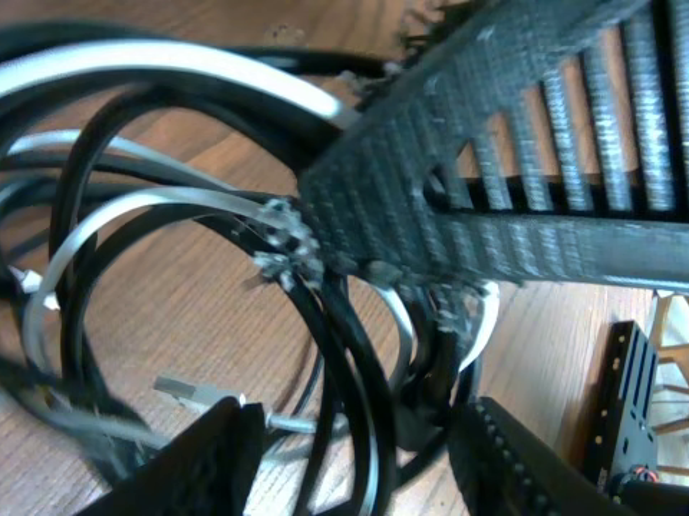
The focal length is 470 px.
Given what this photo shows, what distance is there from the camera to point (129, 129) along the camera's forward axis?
253 millimetres

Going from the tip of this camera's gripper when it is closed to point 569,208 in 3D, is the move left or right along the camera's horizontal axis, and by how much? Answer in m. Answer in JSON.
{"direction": "right", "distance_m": 0.026}

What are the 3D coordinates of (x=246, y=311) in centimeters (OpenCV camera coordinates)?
(-5.5, 3.0, 26.6)

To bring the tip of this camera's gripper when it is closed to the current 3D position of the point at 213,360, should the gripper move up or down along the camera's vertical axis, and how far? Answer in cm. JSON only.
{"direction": "down", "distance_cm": 2.1}

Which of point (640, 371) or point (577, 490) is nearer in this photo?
point (577, 490)

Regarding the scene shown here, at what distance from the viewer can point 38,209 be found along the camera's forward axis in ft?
0.714

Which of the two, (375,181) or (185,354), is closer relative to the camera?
(375,181)

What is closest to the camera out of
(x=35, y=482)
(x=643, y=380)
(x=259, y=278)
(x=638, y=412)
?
(x=35, y=482)

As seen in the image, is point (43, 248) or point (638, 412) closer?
point (43, 248)

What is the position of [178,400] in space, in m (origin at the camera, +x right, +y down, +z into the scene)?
(-0.083, 0.071, 0.234)

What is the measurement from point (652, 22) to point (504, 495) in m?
0.070

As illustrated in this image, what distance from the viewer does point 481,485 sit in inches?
3.39

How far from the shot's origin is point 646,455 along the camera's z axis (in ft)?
1.417

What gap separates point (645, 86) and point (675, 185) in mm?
13

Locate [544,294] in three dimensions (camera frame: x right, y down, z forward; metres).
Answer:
(0.194, 0.036, 0.446)

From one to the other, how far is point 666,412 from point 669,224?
2508 millimetres

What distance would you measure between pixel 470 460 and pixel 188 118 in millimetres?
247

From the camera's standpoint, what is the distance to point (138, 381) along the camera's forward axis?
8.90 inches

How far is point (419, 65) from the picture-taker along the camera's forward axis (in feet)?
0.180

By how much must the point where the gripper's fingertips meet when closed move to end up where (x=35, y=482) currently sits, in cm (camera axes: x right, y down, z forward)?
(-13.0, 5.9, 10.0)

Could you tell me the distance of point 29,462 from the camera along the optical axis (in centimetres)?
19.6

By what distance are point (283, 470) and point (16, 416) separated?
13.0 centimetres

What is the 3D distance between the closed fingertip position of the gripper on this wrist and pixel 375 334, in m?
0.221

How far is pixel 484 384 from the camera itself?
36.7 centimetres

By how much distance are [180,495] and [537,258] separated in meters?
0.058

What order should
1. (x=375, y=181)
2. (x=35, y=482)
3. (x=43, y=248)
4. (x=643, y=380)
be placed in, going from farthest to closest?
(x=643, y=380) → (x=43, y=248) → (x=35, y=482) → (x=375, y=181)

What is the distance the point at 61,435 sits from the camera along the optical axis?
0.667 feet
